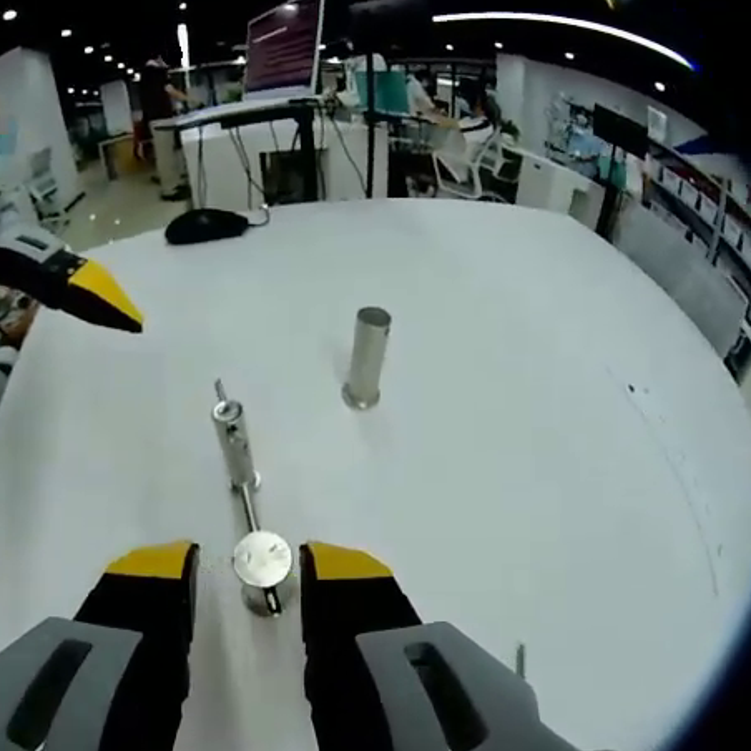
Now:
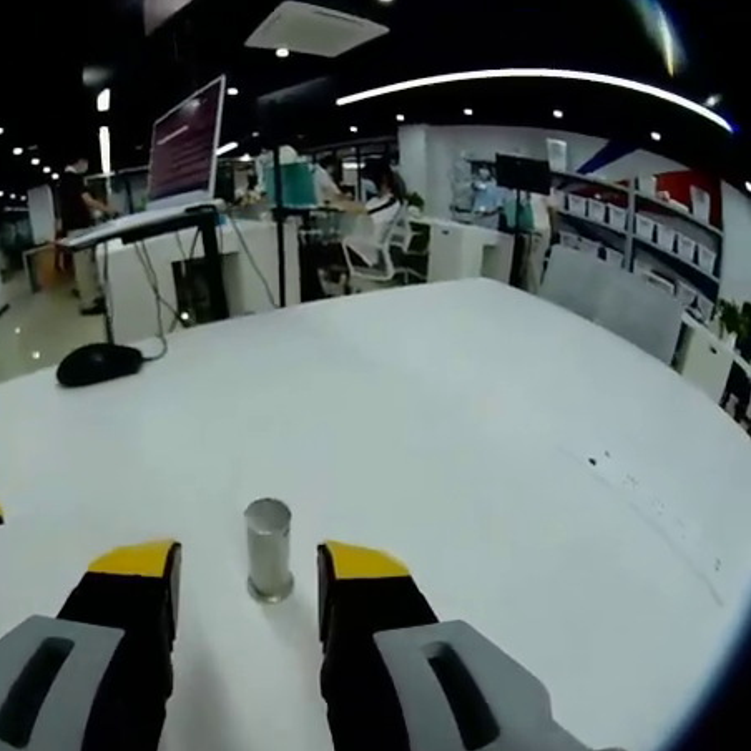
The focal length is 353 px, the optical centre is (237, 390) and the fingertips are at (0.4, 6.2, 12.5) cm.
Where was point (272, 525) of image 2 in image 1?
[376, 322]
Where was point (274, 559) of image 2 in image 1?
[373, 358]
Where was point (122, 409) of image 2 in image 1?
[230, 262]
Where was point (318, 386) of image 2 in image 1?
[406, 263]
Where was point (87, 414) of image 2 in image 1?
[193, 268]
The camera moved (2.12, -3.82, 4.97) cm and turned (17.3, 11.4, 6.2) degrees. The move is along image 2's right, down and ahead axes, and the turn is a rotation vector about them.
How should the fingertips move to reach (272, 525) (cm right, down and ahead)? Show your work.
In image 1: (376, 322)
Lens distortion: too large to triangulate
Depth by eye ≈ 13.2 cm
Right of the camera ≈ 1.4 cm
Down from the camera ≈ 5.3 cm
Offset = (right, down, depth) - fingertips = (1.4, 5.3, 13.2) - (0.4, 6.2, 12.5) = (1.0, -0.9, 0.7) cm
Between the fingers? maybe
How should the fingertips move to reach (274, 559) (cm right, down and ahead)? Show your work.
In image 1: (373, 358)
Lens distortion: too large to triangulate
Depth by eye ≈ 14.0 cm
Right of the camera ≈ 1.6 cm
Down from the camera ≈ 7.3 cm
Offset = (right, down, depth) - fingertips = (1.6, 7.3, 14.0) - (0.4, 6.2, 12.5) = (1.2, 1.1, 1.5) cm
Between the fingers? maybe
